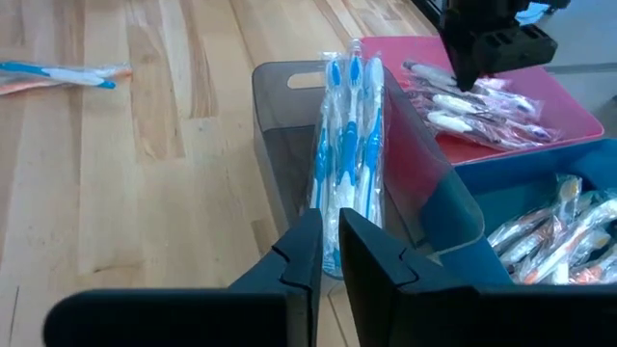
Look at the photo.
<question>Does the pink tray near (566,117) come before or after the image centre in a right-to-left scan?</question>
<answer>before</answer>
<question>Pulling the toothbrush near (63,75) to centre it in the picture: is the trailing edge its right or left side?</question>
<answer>left</answer>
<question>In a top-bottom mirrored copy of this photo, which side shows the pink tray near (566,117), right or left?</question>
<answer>right</answer>
